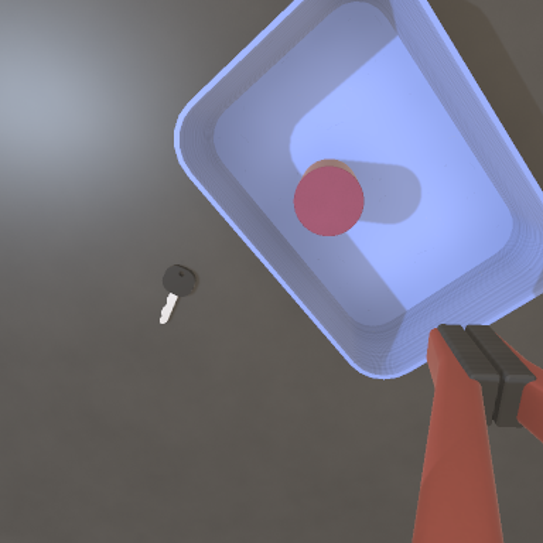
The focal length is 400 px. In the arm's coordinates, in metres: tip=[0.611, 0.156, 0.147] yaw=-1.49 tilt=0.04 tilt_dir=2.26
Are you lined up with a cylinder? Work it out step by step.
Cylinder: at (328, 198)
Where the gripper would land: (393, 234)
Offset right in the picture ~ -0.040 m
Offset up in the picture ~ 0.028 m
Picture right, in the arm's axes = (cos(yaw), sin(yaw)) = (cos(-1.49), sin(-1.49)) = (0.081, -0.997)
Picture up, in the arm's axes = (-sin(yaw), cos(yaw)) = (0.997, 0.081)
Move = offset right * picture right + offset up * picture up = -0.040 * (0.081, -0.997) + 0.028 * (0.997, 0.081) = (0.025, 0.042) m
Target = tip + move = (0.611, 0.156) + (0.025, 0.042) = (0.636, 0.198) m
Length of the move = sqrt(0.025**2 + 0.042**2) = 0.049 m
Lined up (within 0.02 m)? 0.049 >= 0.02, so no
